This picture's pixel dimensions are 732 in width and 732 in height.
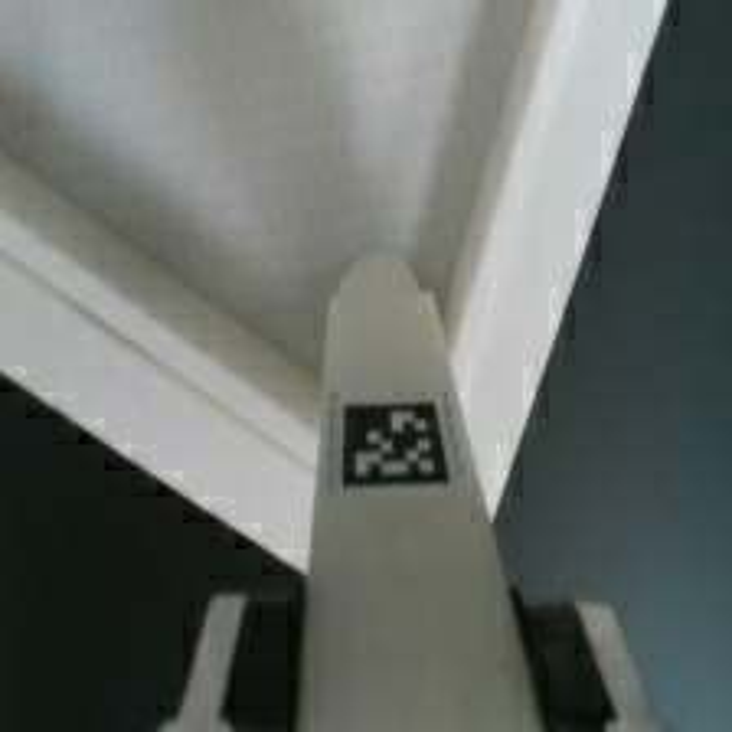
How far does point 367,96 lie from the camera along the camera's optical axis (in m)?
0.169

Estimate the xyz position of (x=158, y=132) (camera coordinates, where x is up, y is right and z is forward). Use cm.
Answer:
(4.2, -7.0, 17.1)

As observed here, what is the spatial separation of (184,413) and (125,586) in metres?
0.071

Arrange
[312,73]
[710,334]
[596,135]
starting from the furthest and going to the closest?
1. [710,334]
2. [312,73]
3. [596,135]

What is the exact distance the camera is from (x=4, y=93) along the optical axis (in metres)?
0.168

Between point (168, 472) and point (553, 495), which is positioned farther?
point (553, 495)

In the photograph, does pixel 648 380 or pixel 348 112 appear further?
pixel 648 380

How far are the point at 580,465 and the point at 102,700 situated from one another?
0.201 meters

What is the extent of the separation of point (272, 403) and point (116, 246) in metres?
0.062

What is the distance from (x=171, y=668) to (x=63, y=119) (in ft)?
0.409

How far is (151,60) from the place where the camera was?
0.547 feet

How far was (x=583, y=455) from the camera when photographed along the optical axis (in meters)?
0.197

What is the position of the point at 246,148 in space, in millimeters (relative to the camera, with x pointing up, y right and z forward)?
(40, -42, 172)

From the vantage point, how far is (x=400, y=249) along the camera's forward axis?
0.179 meters

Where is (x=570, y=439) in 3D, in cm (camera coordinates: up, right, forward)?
(-1.7, 7.5, 19.5)

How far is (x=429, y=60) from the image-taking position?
0.167m

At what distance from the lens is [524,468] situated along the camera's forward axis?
0.648 feet

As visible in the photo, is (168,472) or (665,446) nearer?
(168,472)

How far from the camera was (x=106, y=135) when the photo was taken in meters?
0.171

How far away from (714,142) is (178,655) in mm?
227

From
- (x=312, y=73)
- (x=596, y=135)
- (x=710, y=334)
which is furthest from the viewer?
(x=710, y=334)

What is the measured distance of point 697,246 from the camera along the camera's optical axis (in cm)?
18.2

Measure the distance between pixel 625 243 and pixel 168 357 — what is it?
155 millimetres
